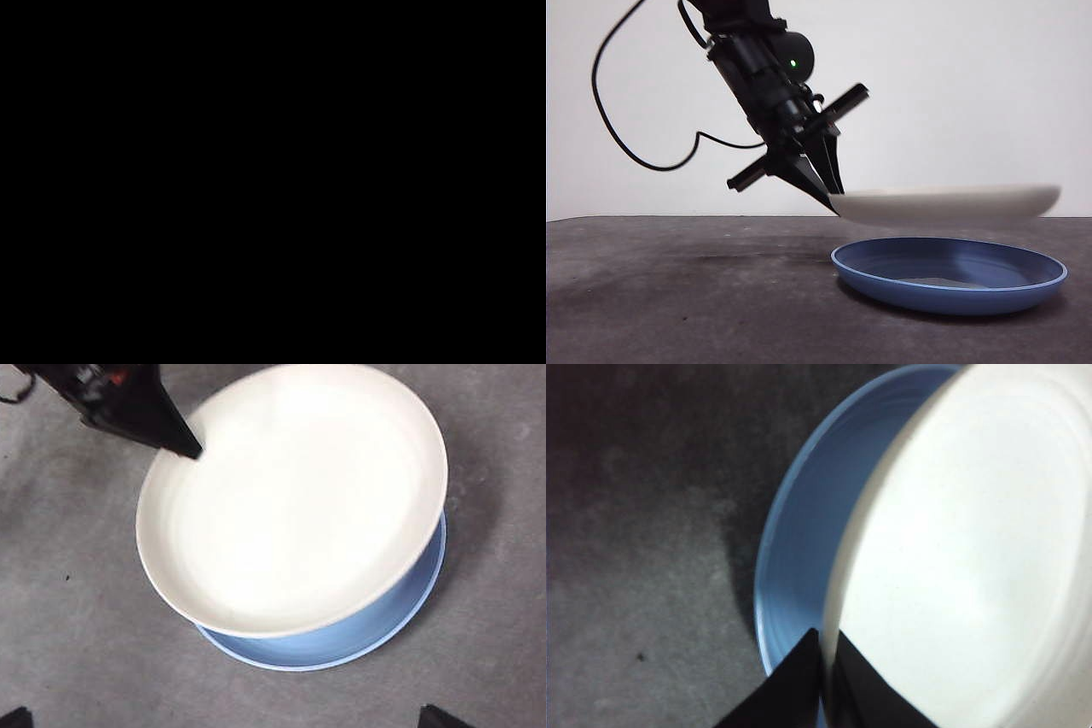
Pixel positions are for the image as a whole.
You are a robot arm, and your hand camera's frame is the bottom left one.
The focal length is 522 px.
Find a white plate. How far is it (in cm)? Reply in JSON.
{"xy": [297, 494], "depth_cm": 37.0}
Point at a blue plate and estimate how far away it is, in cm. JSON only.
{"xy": [309, 651], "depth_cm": 36.6}
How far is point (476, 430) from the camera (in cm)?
39.3
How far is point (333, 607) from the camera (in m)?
0.33
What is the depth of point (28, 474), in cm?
53.6
